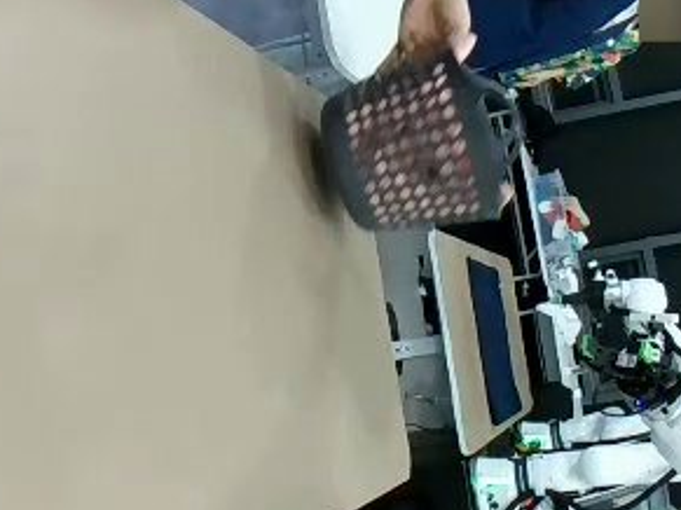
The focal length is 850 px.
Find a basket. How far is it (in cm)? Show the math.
Pixel: (415, 150)
Edges: (404, 59), (415, 227)
Size in pixels = √((415 - 404)² + (227 - 59)²) = 168 px
Physical size ≈ 21.5 cm
Depth = focal length × physical size / size in pixels = 850 × 21.5 / 168 = 108.8 cm
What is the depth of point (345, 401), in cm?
110.8
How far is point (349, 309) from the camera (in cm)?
117.9
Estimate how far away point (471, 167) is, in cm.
101.6
